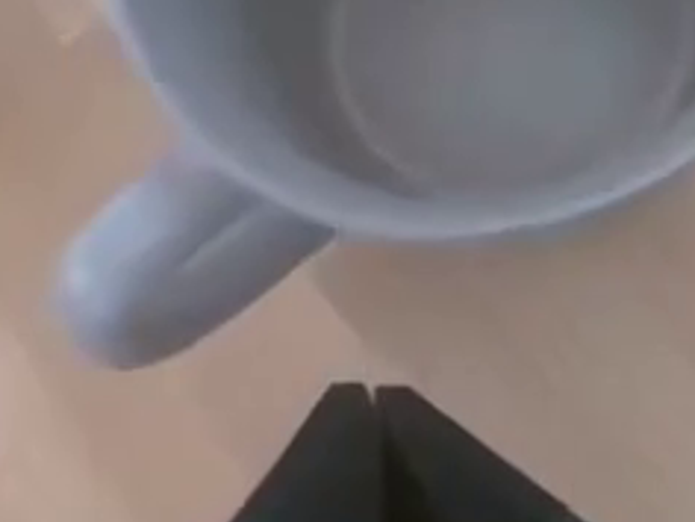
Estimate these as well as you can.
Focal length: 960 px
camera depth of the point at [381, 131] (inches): 8.2
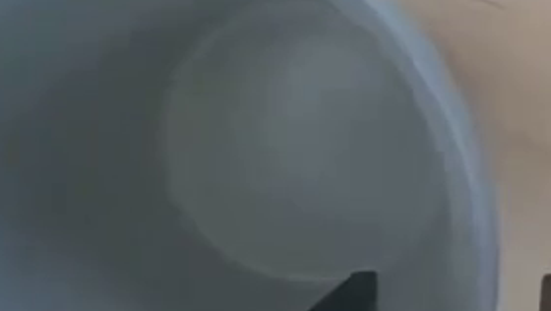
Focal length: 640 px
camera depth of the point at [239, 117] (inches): 7.1
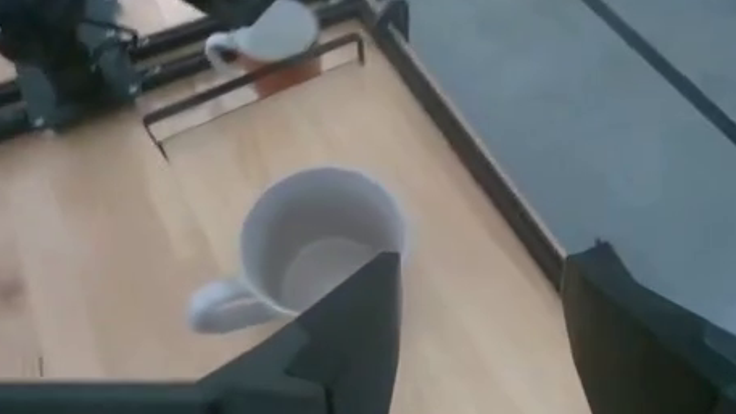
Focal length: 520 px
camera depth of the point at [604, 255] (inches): 36.7
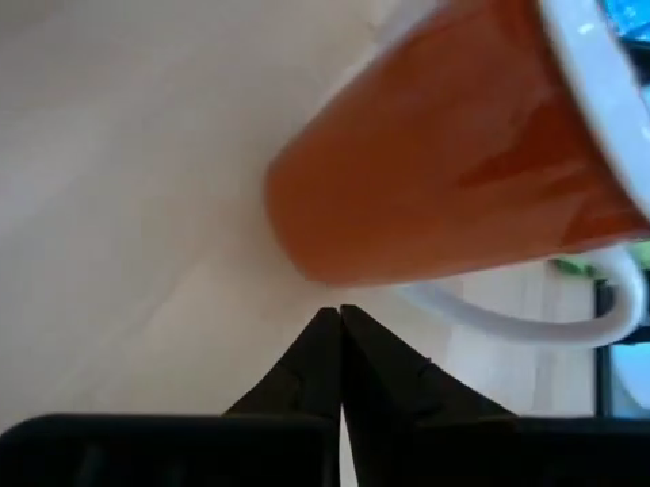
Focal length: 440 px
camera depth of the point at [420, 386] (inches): 2.5
